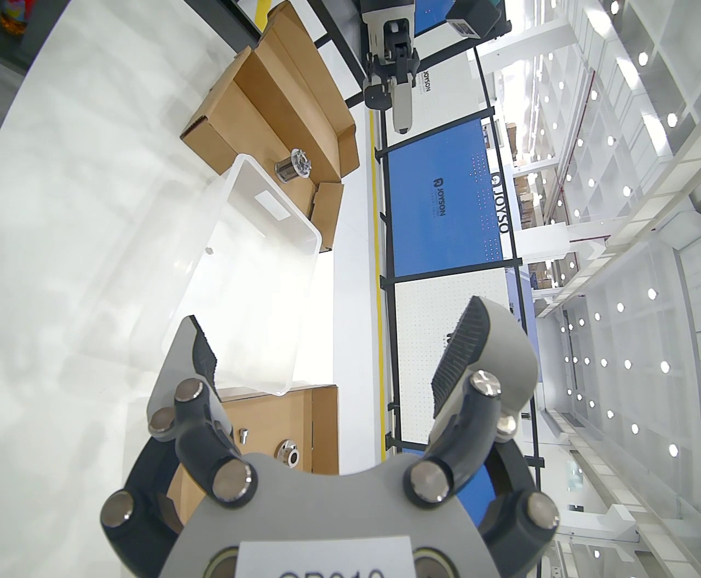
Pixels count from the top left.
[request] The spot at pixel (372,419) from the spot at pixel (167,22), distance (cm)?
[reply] Roughly 201 cm.
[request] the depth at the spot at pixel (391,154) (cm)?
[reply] Roughly 235 cm.
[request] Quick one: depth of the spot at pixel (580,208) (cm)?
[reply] Roughly 386 cm.
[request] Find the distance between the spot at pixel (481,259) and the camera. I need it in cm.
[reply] Roughly 183 cm.
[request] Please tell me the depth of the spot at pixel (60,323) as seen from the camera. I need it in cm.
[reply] Roughly 24 cm.
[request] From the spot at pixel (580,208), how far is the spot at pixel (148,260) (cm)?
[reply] Roughly 540 cm.
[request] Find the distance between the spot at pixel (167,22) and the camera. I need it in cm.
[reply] Roughly 35 cm.
